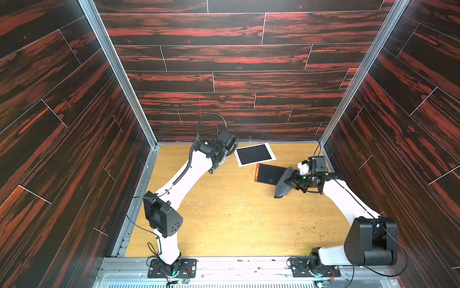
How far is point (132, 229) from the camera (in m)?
0.865
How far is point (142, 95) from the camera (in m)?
0.978
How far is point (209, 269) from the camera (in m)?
0.766
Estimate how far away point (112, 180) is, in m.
0.851
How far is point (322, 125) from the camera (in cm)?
115.1
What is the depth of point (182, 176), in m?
0.496
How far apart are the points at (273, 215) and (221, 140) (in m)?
0.522
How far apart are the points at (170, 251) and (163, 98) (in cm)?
78.5
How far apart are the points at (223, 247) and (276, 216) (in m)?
0.306
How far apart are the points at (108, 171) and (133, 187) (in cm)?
23.6
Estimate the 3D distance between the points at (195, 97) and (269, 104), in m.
0.415
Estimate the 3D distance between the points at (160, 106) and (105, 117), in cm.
30.3
